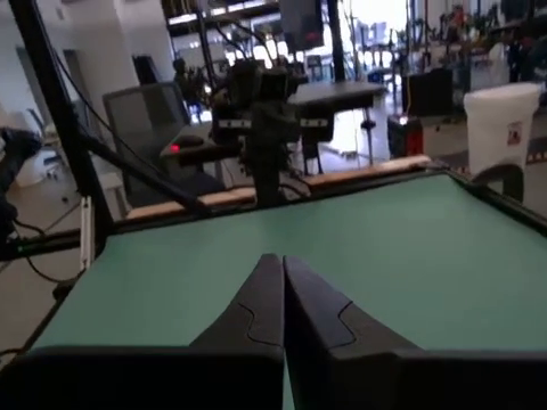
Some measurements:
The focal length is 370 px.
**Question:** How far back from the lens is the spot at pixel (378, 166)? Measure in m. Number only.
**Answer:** 0.911

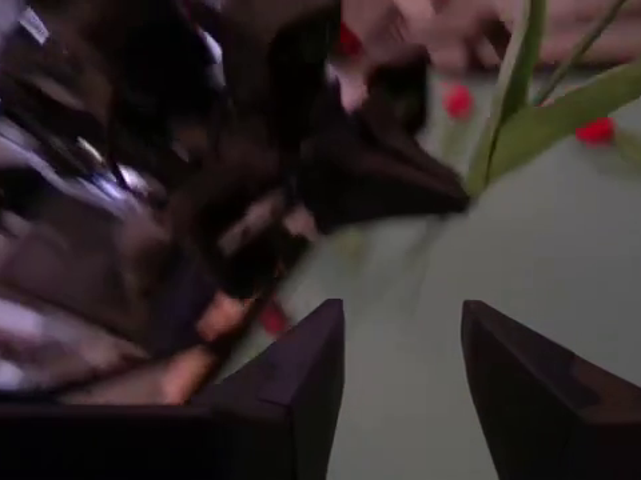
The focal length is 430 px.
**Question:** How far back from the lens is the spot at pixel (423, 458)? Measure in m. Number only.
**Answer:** 0.388

